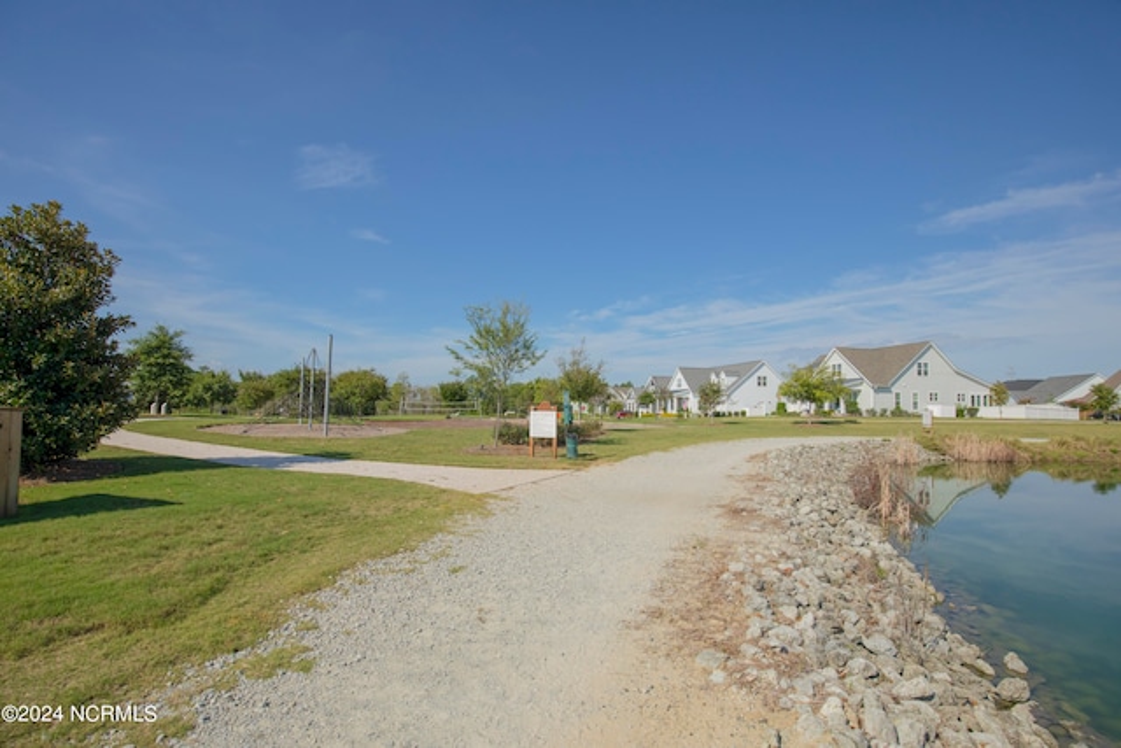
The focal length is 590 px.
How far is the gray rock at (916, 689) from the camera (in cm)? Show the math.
Edges: (891, 690), (934, 690)
Physical size ≈ 30.6 cm
Size in pixels = 934 − 891 = 43 px
Distance from the camera = focal length × physical size ÷ size in pixels = 590 × 30.6 ÷ 43 = 419.9 cm
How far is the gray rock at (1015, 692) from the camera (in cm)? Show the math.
Edges: (995, 690), (1030, 690)
Physical size ≈ 29.9 cm
Size in pixels = 1030 − 995 = 35 px
Distance from the camera = focal length × physical size ÷ size in pixels = 590 × 29.9 ÷ 35 = 504.0 cm
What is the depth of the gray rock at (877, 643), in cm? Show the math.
Edges: (861, 644), (896, 647)
Physical size ≈ 29.2 cm
Size in pixels = √((896 − 861)² + (647 − 644)²) = 35 px
Distance from the camera = focal length × physical size ÷ size in pixels = 590 × 29.2 ÷ 35 = 492.2 cm
